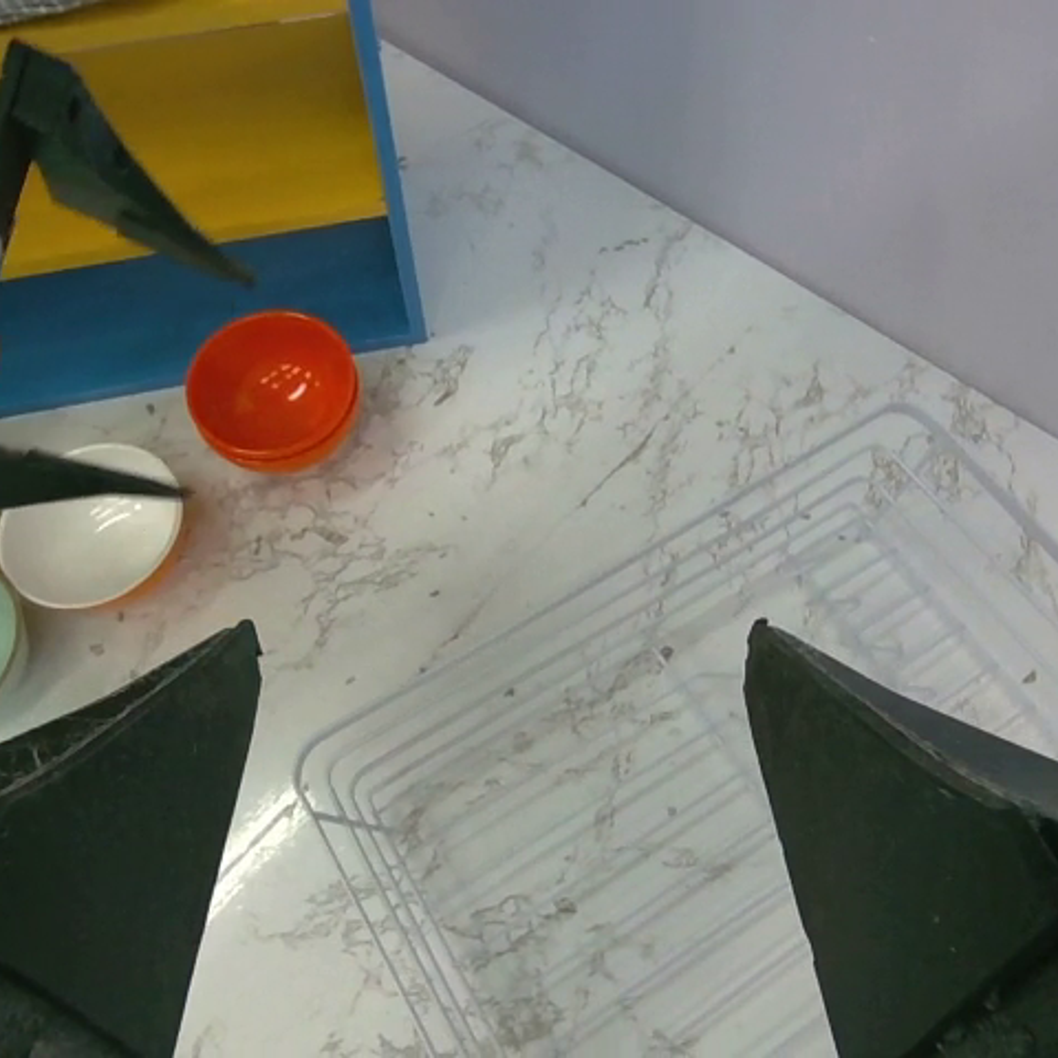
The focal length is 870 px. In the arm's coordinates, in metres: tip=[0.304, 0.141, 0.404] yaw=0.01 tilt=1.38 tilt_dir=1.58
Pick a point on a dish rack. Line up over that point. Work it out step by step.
Dish rack: pixel (545, 821)
Going straight down, the gripper lands at: (511, 906)
Gap right in the picture ≈ 0.021 m
Gap up in the picture ≈ 0.046 m
Picture right, in the arm's axes = (cos(yaw), sin(yaw)) = (cos(0.01), sin(0.01)) = (1.000, 0.010)
Picture up, in the arm's axes = (-sin(yaw), cos(yaw)) = (-0.010, 1.000)
Move = gap right × picture right + gap up × picture up = 0.021 × (1.000, 0.010) + 0.046 × (-0.010, 1.000) = (0.021, 0.046) m
Target = tip + move = (0.304, 0.141) + (0.021, 0.046) = (0.325, 0.187) m
Distance to move = √(0.021² + 0.046²) = 0.051 m
Lined up to begin with (within 0.02 m)? 0.051 ≥ 0.02, so no
